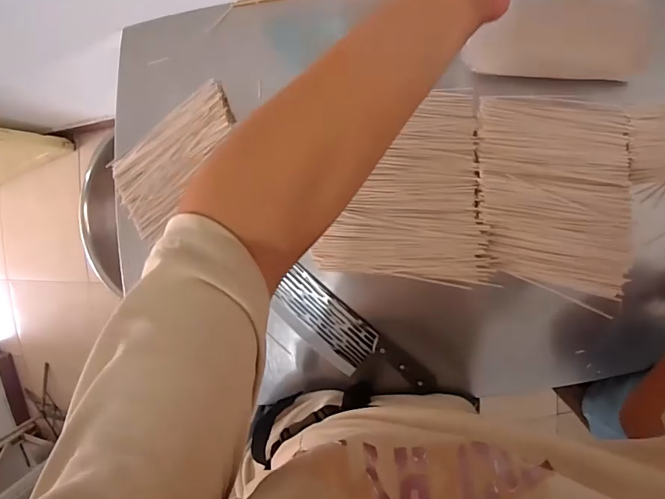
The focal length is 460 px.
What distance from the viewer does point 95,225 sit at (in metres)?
1.460

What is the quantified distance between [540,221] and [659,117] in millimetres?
285

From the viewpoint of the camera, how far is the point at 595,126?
24.46 inches

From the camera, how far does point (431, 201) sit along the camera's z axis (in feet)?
2.196

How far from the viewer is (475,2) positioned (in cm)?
28.2

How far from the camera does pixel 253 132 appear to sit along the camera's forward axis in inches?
10.28

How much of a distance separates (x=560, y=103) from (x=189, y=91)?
24.98 inches

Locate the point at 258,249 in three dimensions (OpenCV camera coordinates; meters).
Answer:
(-0.043, 0.001, 0.264)

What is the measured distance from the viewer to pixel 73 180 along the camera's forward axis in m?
1.555

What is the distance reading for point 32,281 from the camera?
1.138 m

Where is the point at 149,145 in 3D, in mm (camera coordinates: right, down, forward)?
(-326, -166, 743)

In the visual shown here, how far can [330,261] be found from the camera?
725 millimetres

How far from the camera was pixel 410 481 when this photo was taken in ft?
1.012

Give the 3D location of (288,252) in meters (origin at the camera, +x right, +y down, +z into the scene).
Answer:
(-0.027, 0.002, 0.285)
